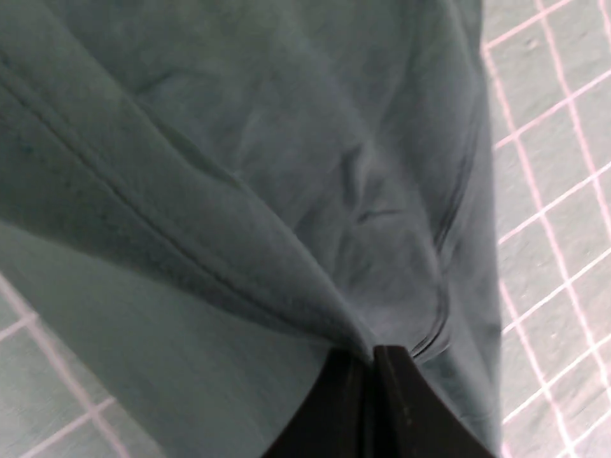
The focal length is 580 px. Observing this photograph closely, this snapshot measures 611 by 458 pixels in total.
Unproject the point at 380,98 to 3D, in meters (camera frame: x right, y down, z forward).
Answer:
(0.035, -0.062, 0.272)

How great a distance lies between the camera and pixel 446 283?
0.29 metres

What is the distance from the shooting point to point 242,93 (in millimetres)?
249

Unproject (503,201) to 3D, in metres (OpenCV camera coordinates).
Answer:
(0.107, -0.015, 0.304)

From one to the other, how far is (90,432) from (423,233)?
17.5 cm

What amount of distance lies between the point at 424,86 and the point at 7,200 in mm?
184

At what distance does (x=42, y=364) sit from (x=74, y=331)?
0.02 m

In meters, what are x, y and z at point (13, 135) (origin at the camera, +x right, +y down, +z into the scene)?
(-0.105, -0.034, 0.219)

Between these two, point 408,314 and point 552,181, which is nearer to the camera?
point 408,314

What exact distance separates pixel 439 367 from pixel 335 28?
177mm

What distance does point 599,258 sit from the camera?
332mm

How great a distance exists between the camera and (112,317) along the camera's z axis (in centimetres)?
23.7

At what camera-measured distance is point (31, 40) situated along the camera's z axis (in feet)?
0.72

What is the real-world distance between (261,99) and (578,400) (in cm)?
26.0

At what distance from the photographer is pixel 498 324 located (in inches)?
12.23

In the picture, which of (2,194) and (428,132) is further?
(428,132)

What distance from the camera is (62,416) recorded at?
0.808ft

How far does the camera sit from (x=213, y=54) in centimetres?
24.3

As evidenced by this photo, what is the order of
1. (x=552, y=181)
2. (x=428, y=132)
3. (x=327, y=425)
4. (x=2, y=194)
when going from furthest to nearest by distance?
(x=552, y=181) → (x=428, y=132) → (x=2, y=194) → (x=327, y=425)

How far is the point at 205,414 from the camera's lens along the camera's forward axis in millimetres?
253

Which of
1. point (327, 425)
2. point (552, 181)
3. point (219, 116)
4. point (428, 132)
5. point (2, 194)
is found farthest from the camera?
point (552, 181)

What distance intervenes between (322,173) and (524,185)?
0.392 ft

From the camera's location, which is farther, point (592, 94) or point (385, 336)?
point (592, 94)
